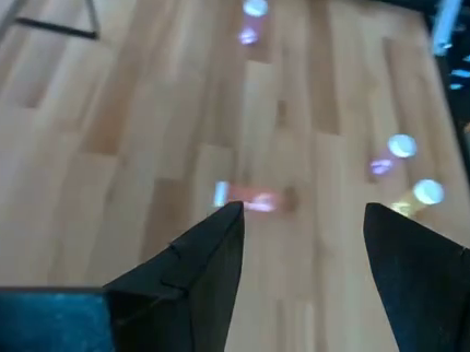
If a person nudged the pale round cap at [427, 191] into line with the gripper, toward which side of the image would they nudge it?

left

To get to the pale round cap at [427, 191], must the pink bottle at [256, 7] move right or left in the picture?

right

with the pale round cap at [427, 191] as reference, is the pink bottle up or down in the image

up

